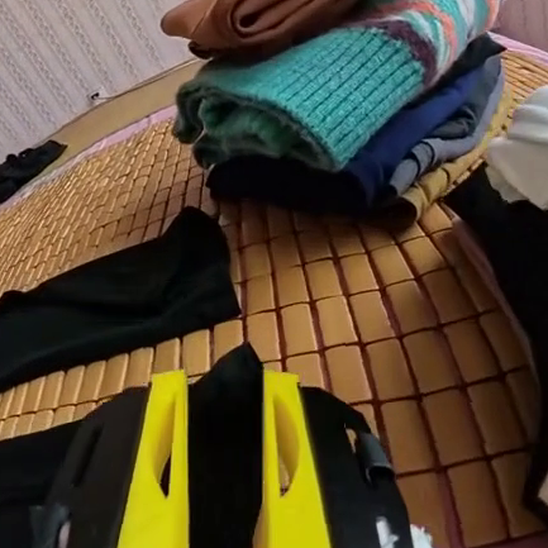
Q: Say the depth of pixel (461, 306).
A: 0.199m.
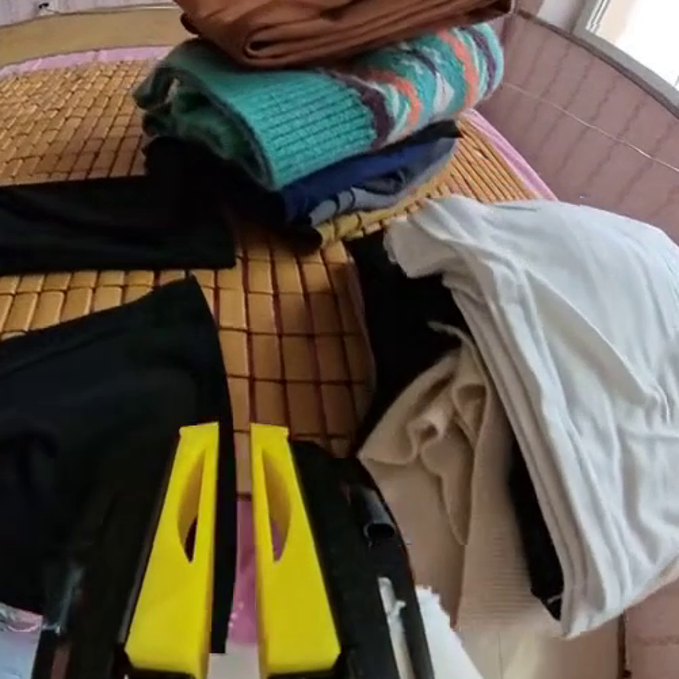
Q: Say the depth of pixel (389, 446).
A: 0.187m.
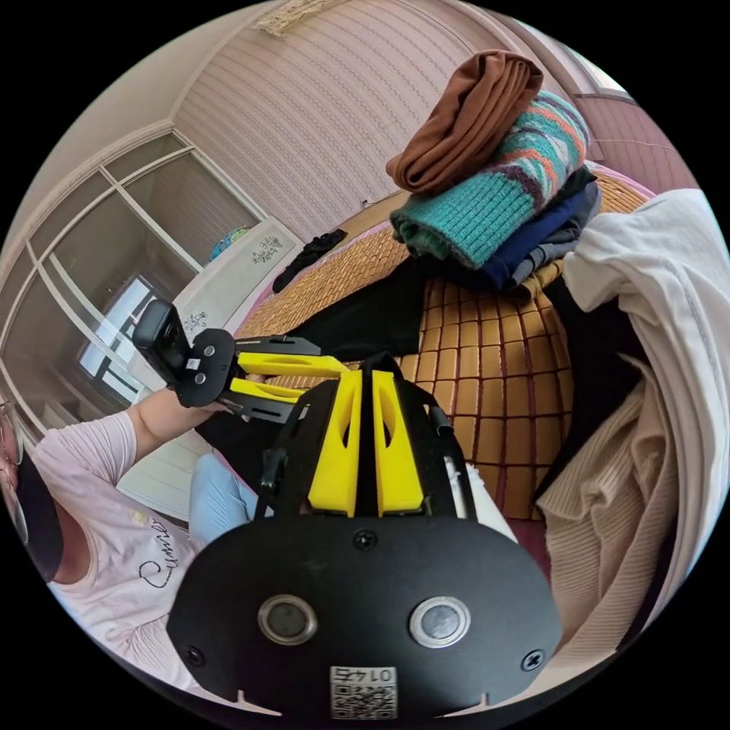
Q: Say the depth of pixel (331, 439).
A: 0.077m.
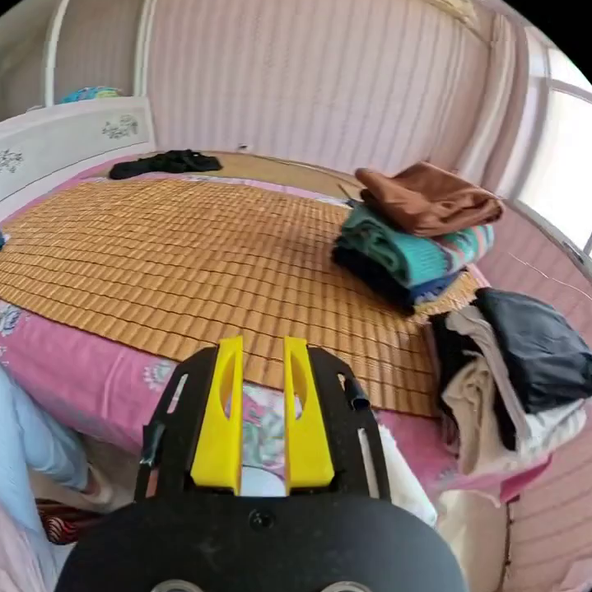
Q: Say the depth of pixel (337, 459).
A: 0.057m.
